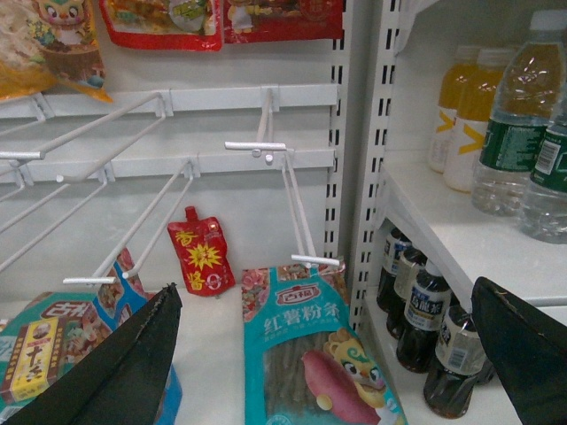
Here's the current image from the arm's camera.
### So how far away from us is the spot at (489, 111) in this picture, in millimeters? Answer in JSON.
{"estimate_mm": 433}

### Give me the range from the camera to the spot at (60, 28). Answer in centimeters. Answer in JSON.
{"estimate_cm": 40.4}

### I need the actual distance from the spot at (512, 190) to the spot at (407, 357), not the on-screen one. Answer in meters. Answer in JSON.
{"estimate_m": 0.312}

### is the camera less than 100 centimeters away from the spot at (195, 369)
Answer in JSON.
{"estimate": true}

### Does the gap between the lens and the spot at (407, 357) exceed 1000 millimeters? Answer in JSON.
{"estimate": false}

